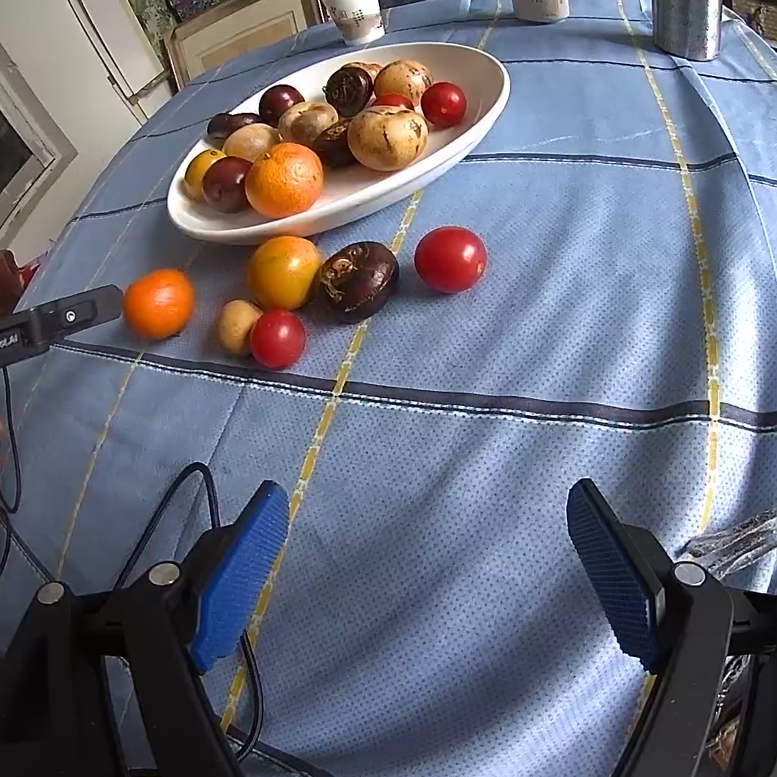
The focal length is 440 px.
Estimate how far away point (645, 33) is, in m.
0.322
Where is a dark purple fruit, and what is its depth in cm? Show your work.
Position in the image: (357, 279)
Edge pixels: (327, 312), (387, 248)
Apparent span = sqrt((387 - 327)**2 + (312 - 248)**2) = 88 px
Real span ~ 4.1 cm
Depth = focal length * real span / apparent span = 440 * 4.1 / 88 = 20.5 cm
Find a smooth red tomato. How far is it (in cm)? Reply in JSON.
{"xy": [445, 103], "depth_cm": 24.1}
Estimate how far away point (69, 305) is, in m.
0.158
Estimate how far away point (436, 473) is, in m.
0.162
